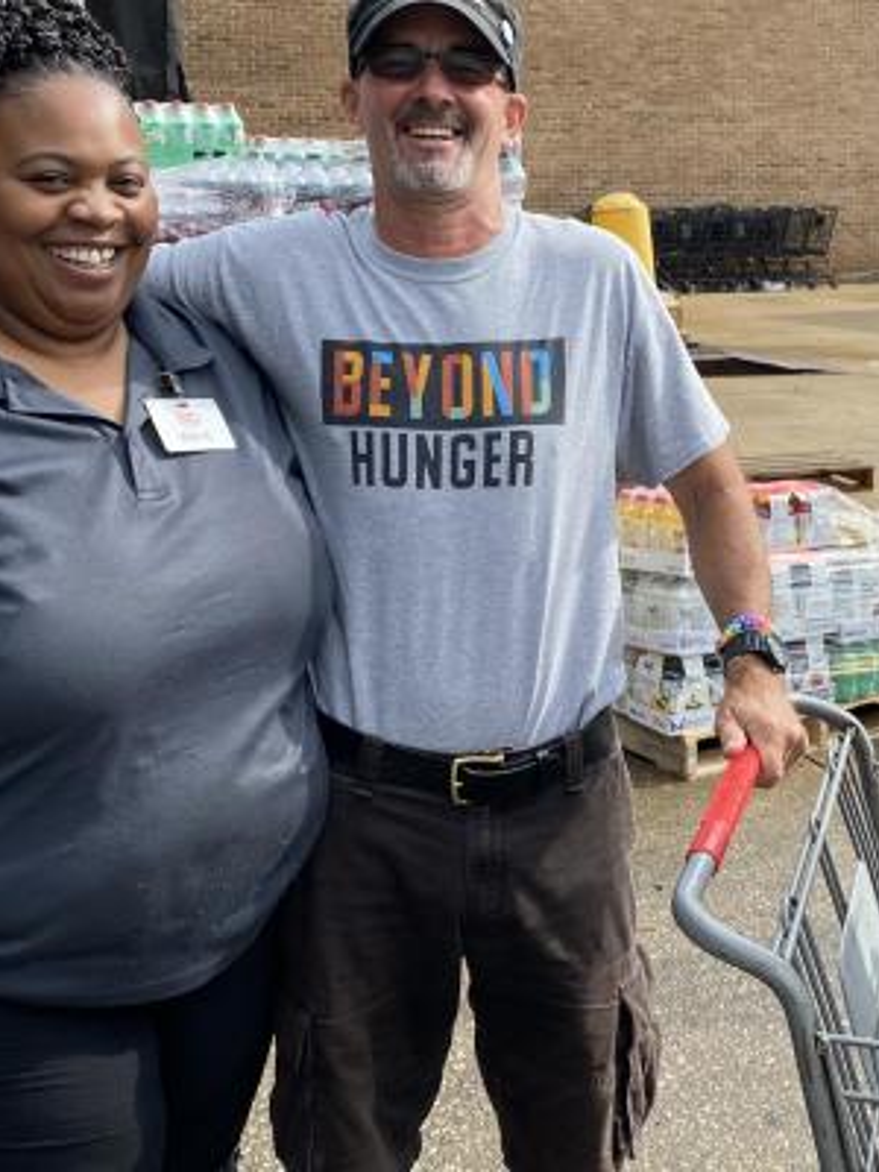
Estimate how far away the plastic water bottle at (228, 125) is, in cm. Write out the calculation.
Opposite edges: (229, 103), (232, 153)
True size ≈ 16.9 cm
Size in pixels = √((232 − 229)² + (153 − 103)²) = 50 px
Focal length ≈ 1670 px
Depth = focal length × true size ÷ size in pixels = 1670 × 16.9 ÷ 50 = 564.5 cm
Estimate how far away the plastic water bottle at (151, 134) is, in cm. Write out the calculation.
Opposite edges: (150, 101), (156, 168)
True size ≈ 22.0 cm
Size in pixels = √((156 − 150)² + (168 − 101)²) = 67 px
Depth = focal length × true size ÷ size in pixels = 1670 × 22.0 ÷ 67 = 548.4 cm
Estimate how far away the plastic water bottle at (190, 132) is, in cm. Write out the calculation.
Opposite edges: (188, 103), (187, 162)
True size ≈ 19.6 cm
Size in pixels = √((188 − 187)² + (162 − 103)²) = 59 px
Depth = focal length × true size ÷ size in pixels = 1670 × 19.6 ÷ 59 = 554.8 cm
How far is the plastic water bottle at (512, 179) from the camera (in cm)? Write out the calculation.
Opposite edges: (513, 143), (515, 206)
True size ≈ 16.2 cm
Size in pixels = √((515 − 513)² + (206 − 143)²) = 63 px
Depth = focal length × true size ÷ size in pixels = 1670 × 16.2 ÷ 63 = 429.4 cm
